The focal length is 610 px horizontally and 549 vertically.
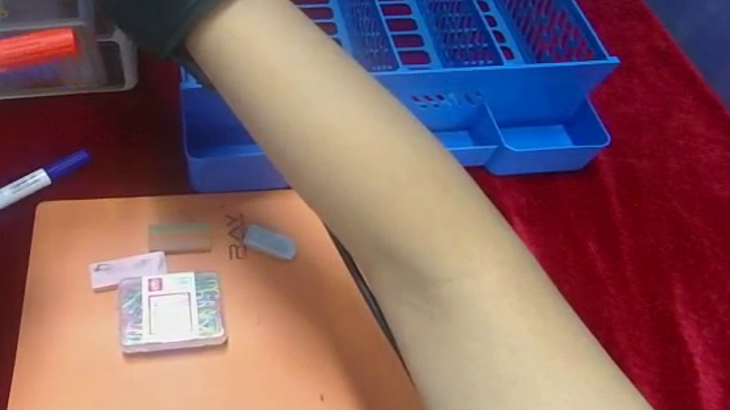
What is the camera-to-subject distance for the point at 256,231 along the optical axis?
45.3cm

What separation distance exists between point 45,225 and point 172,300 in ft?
0.41

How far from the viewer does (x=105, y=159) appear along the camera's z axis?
0.47m

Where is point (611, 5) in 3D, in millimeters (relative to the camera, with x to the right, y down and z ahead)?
(256, -235, 687)

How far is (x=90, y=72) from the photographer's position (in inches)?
12.67

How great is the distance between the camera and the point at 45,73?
0.30 metres

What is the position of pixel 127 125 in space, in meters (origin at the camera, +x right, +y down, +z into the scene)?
(-0.197, -0.071, 0.486)

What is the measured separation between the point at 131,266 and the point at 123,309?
36mm

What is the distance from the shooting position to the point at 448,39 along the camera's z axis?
1.929ft

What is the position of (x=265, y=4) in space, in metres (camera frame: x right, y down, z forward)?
(-0.040, -0.092, 0.244)

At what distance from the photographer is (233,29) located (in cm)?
24.0

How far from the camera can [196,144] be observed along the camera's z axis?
1.411 feet

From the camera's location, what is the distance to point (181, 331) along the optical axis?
401 mm

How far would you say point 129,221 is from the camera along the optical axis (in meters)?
0.44

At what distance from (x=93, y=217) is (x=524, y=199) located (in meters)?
0.34
